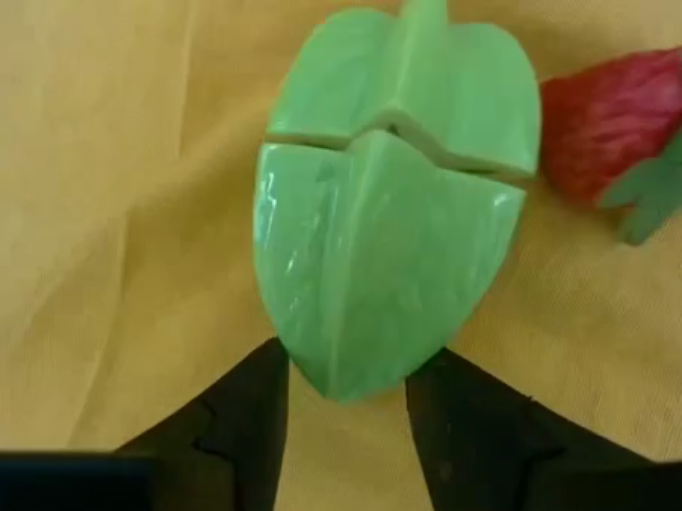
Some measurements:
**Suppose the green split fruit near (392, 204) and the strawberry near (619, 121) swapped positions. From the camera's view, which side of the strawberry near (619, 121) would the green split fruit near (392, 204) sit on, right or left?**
right

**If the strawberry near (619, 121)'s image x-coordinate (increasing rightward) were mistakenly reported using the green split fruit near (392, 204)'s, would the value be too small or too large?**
too small

